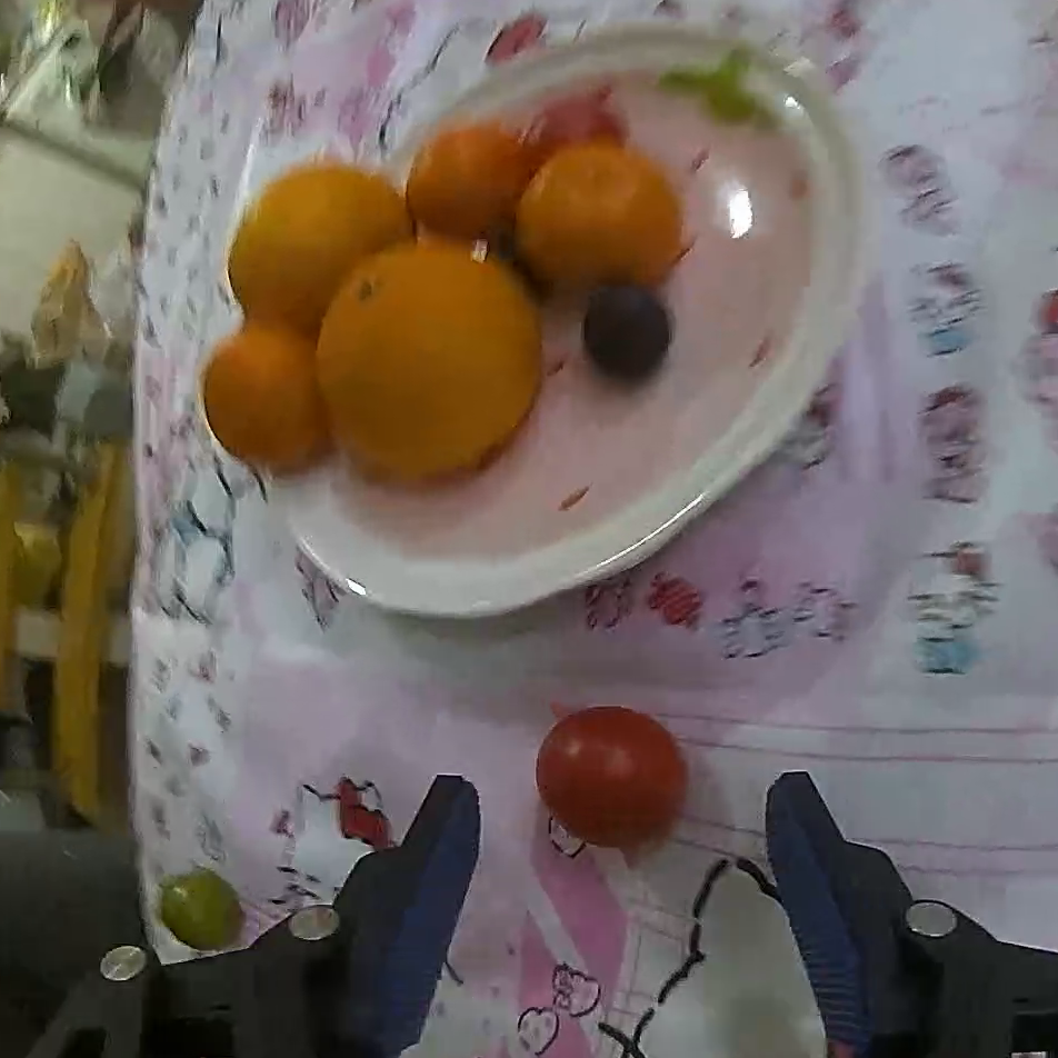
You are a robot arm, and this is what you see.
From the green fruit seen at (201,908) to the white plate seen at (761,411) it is 22.7 cm.
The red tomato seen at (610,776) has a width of 3.3 cm.
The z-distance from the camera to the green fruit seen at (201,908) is 18.5 cm.
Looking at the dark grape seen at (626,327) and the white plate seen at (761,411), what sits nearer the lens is the white plate.
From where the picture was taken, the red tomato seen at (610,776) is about 13.8 cm away.
